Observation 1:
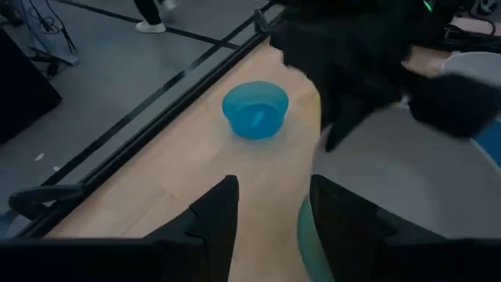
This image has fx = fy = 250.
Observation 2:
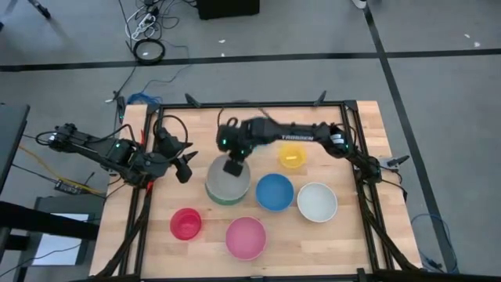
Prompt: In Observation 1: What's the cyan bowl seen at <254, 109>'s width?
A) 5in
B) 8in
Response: A

